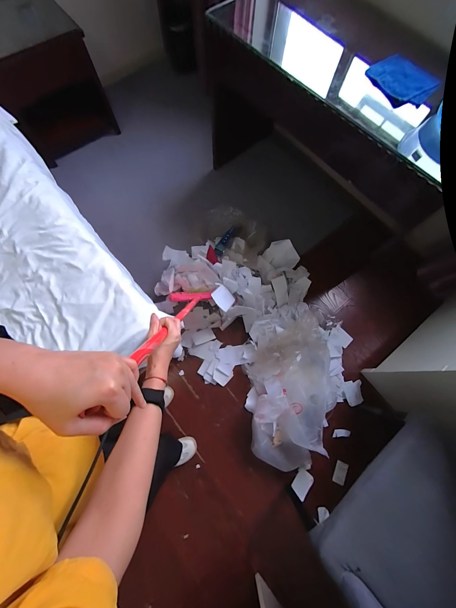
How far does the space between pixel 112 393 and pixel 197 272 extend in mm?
1083

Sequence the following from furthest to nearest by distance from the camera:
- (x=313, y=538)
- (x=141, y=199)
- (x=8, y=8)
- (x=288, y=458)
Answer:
(x=141, y=199) > (x=8, y=8) > (x=288, y=458) > (x=313, y=538)

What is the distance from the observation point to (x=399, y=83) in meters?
0.826

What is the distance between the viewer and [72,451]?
1.242ft

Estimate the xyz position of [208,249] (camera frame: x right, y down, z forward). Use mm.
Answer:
(-105, -297, 1286)

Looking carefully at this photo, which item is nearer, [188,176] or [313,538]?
[313,538]

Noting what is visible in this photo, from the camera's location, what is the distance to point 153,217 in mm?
2072

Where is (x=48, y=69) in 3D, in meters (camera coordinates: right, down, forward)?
(-0.964, -1.266, 1.272)

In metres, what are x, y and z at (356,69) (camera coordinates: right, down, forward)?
(0.809, -1.480, 1.492)

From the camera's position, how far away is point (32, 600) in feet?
0.572

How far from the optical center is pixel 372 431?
112.1cm

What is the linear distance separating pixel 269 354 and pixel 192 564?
0.940 m

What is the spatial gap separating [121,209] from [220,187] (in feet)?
2.933

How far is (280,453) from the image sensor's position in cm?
109.0

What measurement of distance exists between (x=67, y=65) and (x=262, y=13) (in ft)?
4.513

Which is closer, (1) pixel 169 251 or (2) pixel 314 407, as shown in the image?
(2) pixel 314 407

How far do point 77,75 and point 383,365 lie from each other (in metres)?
2.322

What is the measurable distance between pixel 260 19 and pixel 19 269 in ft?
7.606

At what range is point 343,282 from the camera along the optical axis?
1.443m

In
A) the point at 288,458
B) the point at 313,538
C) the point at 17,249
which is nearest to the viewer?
the point at 313,538

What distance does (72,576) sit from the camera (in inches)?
7.48

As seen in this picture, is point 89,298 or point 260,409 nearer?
point 89,298

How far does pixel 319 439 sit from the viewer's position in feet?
3.618
